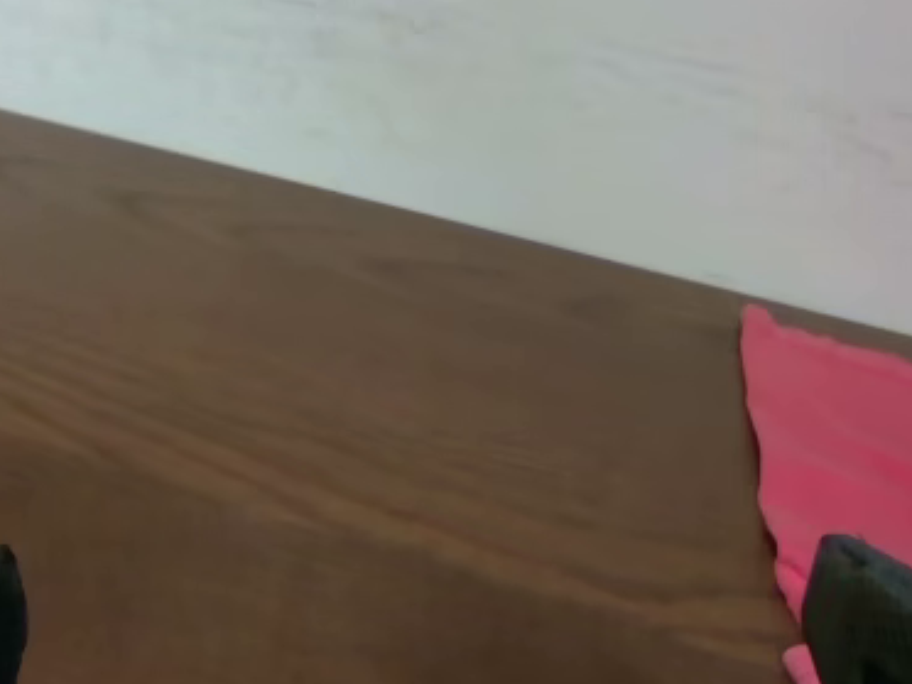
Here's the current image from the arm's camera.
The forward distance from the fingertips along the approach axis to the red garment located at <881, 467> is eleven inches.
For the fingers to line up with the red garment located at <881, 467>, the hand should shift ten inches right.
